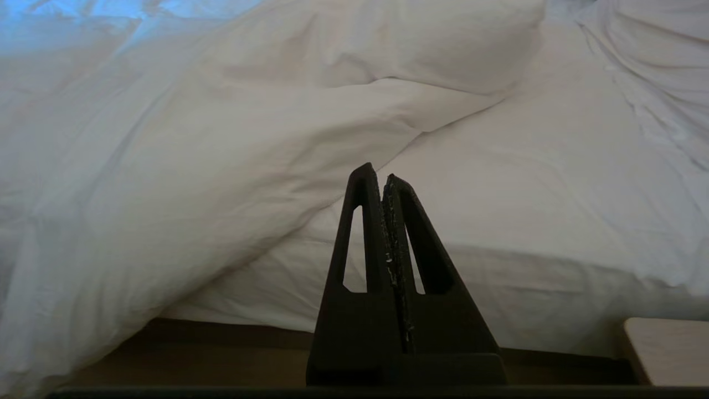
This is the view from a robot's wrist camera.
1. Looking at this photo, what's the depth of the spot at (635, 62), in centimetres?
70.0 centimetres
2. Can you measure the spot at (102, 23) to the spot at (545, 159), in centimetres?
95.5 centimetres
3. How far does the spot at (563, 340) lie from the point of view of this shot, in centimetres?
51.0 centimetres
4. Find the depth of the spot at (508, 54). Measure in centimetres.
50.0 centimetres
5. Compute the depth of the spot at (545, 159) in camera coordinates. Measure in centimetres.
52.0 centimetres
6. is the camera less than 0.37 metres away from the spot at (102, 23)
no
